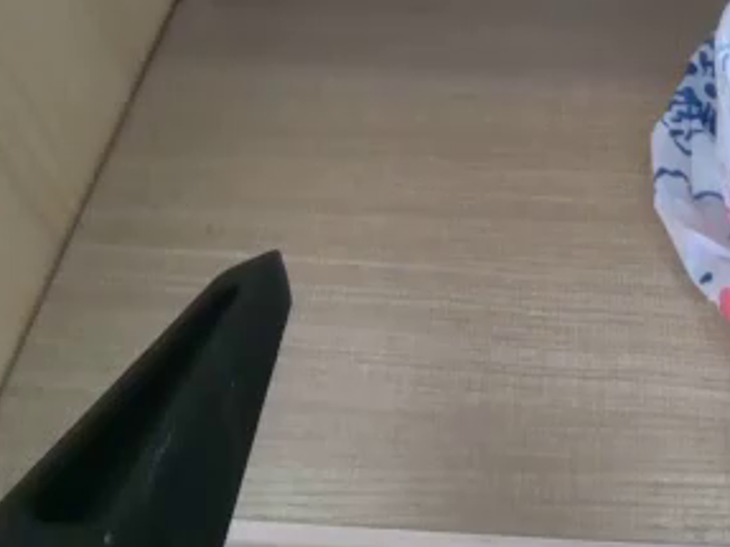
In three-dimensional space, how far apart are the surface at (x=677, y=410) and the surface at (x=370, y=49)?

26.2 cm

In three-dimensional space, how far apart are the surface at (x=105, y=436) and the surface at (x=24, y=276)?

32.0 cm

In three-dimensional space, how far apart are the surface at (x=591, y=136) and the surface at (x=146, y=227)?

21.9 cm

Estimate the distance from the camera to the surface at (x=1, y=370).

38.1 cm

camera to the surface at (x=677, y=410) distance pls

32.5 cm

